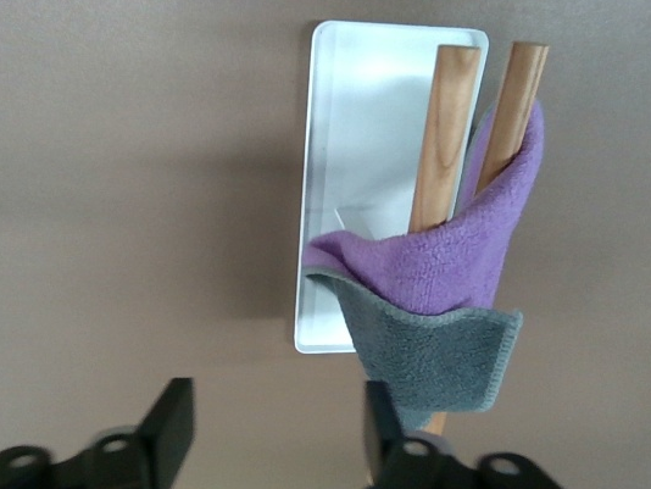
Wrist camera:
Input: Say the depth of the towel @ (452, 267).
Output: 19.9 centimeters
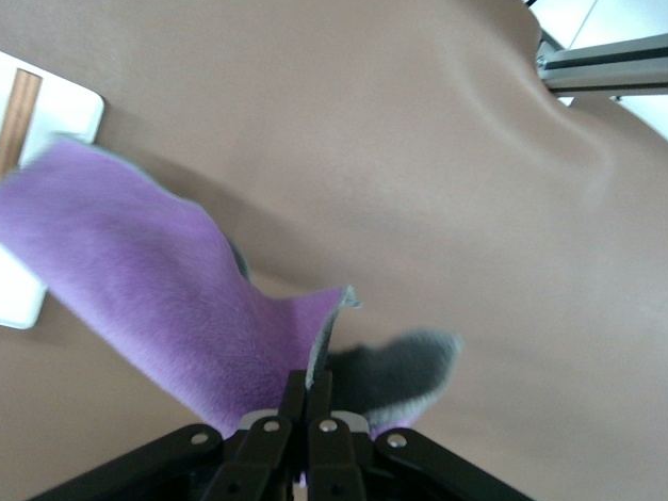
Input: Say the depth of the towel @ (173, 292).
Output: 18.6 centimeters
